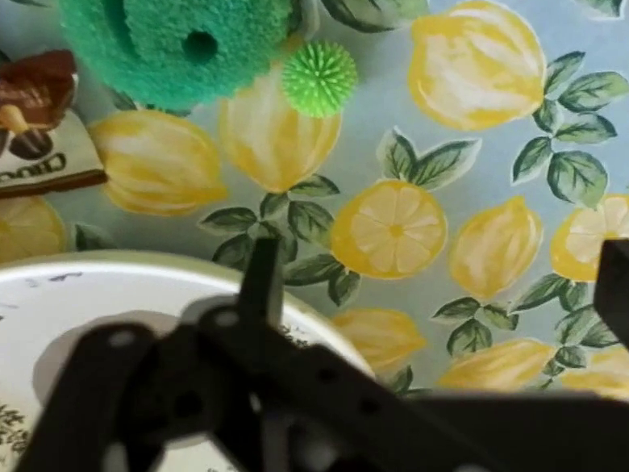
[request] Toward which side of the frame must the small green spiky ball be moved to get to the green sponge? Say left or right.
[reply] Left
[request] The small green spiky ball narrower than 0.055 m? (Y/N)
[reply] Y
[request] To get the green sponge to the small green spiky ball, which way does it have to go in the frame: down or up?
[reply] Down
